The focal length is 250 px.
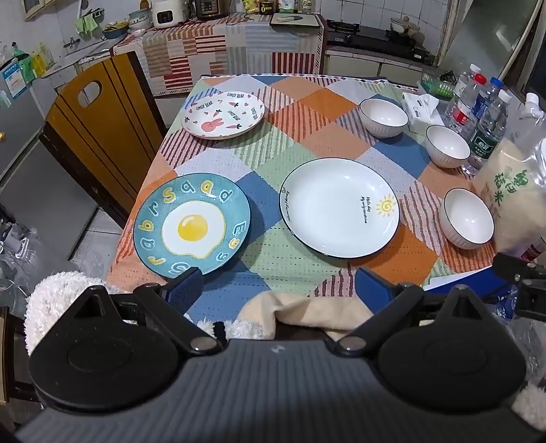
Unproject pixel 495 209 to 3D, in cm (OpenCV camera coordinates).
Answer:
(41.7, -0.3, 35.0)

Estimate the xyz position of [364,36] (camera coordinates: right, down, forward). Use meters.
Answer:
(0.539, -1.071, 1.221)

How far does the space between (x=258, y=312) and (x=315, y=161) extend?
0.284 meters

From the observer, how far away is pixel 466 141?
47.1 centimetres

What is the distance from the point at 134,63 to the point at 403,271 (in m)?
0.858

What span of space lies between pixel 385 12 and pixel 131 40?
1749 mm

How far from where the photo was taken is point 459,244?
33.6 cm

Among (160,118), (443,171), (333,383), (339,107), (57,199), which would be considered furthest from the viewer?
(57,199)

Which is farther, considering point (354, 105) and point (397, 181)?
point (354, 105)

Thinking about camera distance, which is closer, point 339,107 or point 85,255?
point 339,107

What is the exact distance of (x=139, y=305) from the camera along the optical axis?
0.257 feet

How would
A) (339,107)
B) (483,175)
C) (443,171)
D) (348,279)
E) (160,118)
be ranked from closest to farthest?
(348,279) < (483,175) < (443,171) < (339,107) < (160,118)

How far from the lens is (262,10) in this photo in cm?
126.6

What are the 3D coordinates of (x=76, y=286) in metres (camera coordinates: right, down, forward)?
(-0.207, 0.078, 0.195)

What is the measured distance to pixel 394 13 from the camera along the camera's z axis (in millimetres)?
1251

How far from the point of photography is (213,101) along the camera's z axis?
1.969ft

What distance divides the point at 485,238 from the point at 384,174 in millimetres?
240

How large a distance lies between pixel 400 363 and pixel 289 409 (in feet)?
0.094

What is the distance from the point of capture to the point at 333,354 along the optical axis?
0.187 feet

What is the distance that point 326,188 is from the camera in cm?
44.2

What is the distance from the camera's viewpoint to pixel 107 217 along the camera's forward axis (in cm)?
132.8

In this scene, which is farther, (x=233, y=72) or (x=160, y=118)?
(x=233, y=72)

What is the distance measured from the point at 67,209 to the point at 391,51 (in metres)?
2.205
